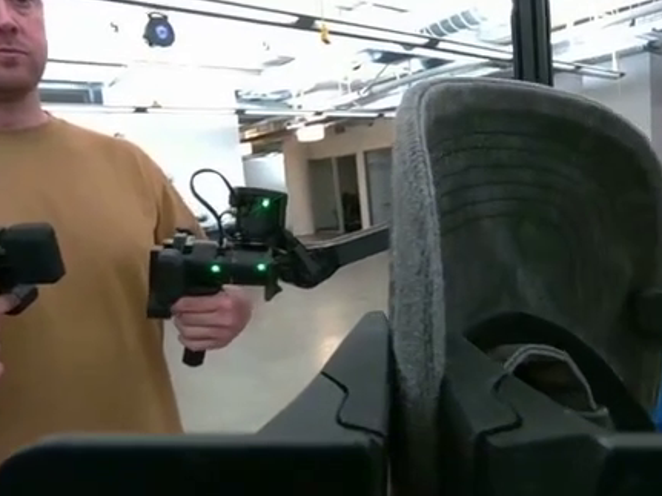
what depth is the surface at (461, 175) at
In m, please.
0.144 m

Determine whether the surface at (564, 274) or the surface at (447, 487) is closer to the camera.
The surface at (447, 487)

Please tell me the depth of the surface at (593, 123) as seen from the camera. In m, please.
0.150 m

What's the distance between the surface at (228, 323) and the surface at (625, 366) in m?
0.429 m

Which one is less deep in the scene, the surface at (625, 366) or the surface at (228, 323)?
The surface at (625, 366)

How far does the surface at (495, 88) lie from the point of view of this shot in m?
0.136 m

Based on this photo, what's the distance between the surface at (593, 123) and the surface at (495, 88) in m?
0.038 m

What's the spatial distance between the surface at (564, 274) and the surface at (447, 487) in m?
0.115 m

